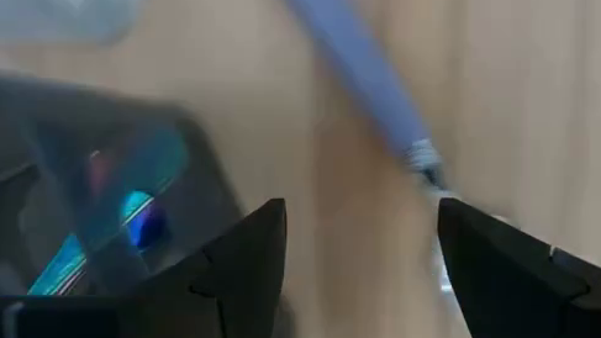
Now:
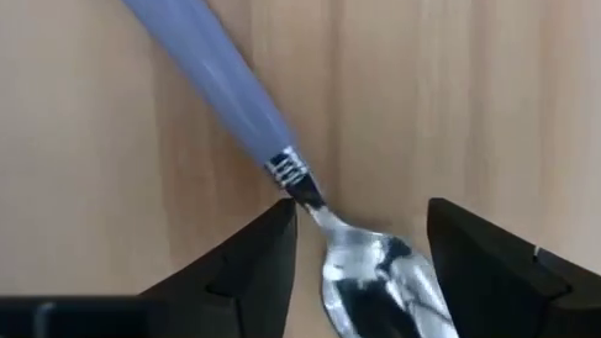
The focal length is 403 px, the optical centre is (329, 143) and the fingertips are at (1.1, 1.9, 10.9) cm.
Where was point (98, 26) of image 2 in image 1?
[270, 33]
